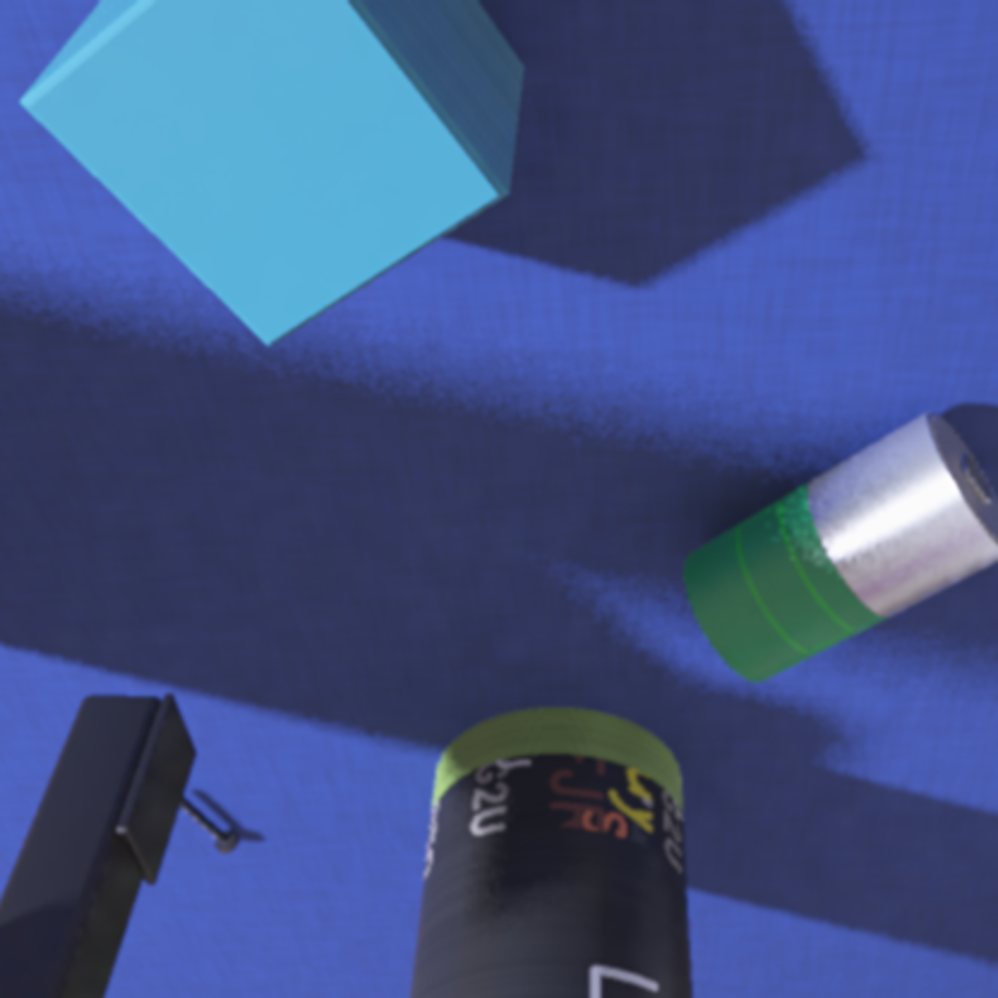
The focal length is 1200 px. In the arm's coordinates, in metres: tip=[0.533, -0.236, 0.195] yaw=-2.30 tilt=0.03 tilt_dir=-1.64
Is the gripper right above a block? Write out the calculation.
Block: at (289, 135)
Spot straight below the gripper: (612, 132)
Offset right in the image ≈ -0.043 m
Offset up in the image ≈ 0.021 m
Image right, in the arm's axes = (cos(yaw), sin(yaw)) = (cos(-2.30), sin(-2.30)) = (-0.666, -0.746)
Image up, in the arm's axes = (-sin(yaw), cos(yaw)) = (0.746, -0.666)
Move = offset right × image right + offset up × image up = -0.043 × (-0.666, -0.746) + 0.021 × (0.746, -0.666) = (0.044, 0.018) m
New position = tip + move = (0.533, -0.236) + (0.044, 0.018) = (0.577, -0.218) m
Distance to move = √(0.044² + 0.018²) = 0.048 m
Lined up (within 0.02 m)? 0.048 ≥ 0.02, so no
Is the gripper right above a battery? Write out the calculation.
Battery: at (848, 550)
Spot straight below the gripper: (612, 132)
Offset right in the image ≈ 0.047 m
Offset up in the image ≈ -0.072 m
Image right, in the arm's axes = (cos(yaw), sin(yaw)) = (cos(-2.30), sin(-2.30)) = (-0.666, -0.746)
Image up, in the arm's axes = (-sin(yaw), cos(yaw)) = (0.746, -0.666)
Move = offset right × image right + offset up × image up = 0.047 × (-0.666, -0.746) + (-0.072) × (0.746, -0.666) = (-0.085, 0.013) m
New position = tip + move = (0.533, -0.236) + (-0.085, 0.013) = (0.448, -0.223) m
Distance to move = √((-0.085)² + 0.013²) = 0.086 m
Lined up (within 0.02 m)? 0.086 ≥ 0.02, so no
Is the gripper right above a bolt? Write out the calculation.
Bolt: at (224, 838)
Spot straight below the gripper: (612, 132)
Offset right in the image ≈ -0.112 m
Offset up in the image ≈ -0.212 m
Image right, in the arm's axes = (cos(yaw), sin(yaw)) = (cos(-2.30), sin(-2.30)) = (-0.666, -0.746)
Image up, in the arm's axes = (-sin(yaw), cos(yaw)) = (0.746, -0.666)
Move = offset right × image right + offset up × image up = -0.112 × (-0.666, -0.746) + (-0.212) × (0.746, -0.666) = (-0.084, 0.225) m
New position = tip + move = (0.533, -0.236) + (-0.084, 0.225) = (0.449, -0.011) m
Distance to move = √((-0.084)² + 0.225²) = 0.240 m
Lined up (within 0.02 m)? 0.240 ≥ 0.02, so no
